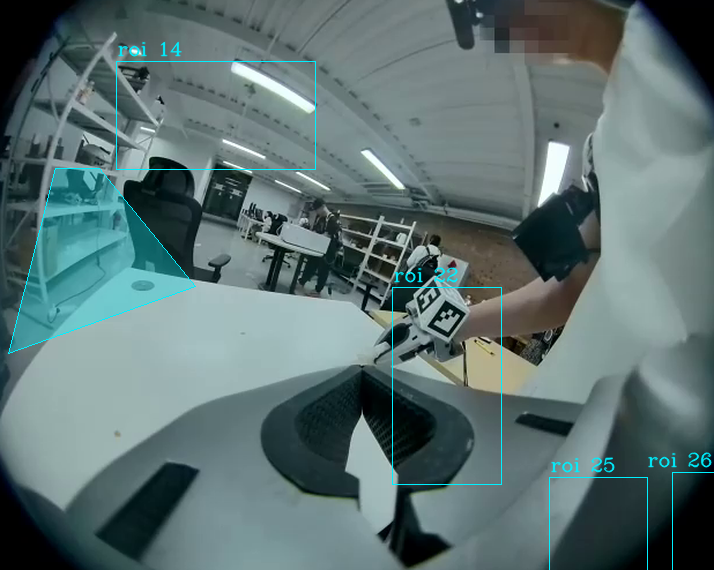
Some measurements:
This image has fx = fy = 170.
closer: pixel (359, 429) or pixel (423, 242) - Pixel (359, 429).
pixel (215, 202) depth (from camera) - 4.31 m.
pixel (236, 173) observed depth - 4.26 m.
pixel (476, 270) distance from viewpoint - 2.98 m.
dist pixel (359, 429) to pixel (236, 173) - 6.65 m.
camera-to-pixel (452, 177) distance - 2.58 m.
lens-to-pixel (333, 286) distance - 3.74 m.
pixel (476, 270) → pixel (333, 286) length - 2.92 m.
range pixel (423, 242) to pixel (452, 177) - 1.49 m.
